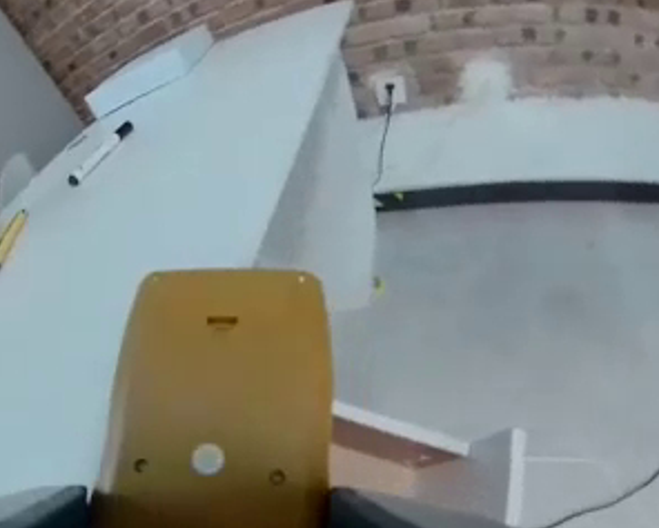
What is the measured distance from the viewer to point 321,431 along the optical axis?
0.085 m

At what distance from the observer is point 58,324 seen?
6.71 inches

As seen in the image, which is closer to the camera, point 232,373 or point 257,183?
point 232,373

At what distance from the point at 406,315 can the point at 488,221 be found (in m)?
0.501

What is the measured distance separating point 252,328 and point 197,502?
0.050m

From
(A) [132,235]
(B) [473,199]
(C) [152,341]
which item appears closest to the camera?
(C) [152,341]

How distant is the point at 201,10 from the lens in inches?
35.80

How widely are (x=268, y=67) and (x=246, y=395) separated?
0.483 meters

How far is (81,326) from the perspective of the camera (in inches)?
6.47

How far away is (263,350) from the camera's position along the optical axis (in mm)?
92

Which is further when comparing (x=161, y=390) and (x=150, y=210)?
(x=150, y=210)

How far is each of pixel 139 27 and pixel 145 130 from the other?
86.1cm

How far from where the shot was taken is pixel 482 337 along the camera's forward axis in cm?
94.6

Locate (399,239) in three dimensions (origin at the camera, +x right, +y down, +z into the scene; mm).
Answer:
(250, -88, 1270)

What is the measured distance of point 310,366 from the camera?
0.094m

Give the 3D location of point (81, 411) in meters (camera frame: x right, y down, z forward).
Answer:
(-0.116, 0.069, 0.120)

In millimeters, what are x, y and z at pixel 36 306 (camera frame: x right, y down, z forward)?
(-223, 26, 194)

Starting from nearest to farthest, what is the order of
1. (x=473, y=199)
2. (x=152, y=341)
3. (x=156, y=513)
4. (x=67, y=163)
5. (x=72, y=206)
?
(x=156, y=513) < (x=152, y=341) < (x=72, y=206) < (x=67, y=163) < (x=473, y=199)

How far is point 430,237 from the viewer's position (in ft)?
4.094

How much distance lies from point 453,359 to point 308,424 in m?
0.923

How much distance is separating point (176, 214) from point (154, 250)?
36 mm

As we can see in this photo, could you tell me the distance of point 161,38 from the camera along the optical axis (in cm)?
96.0
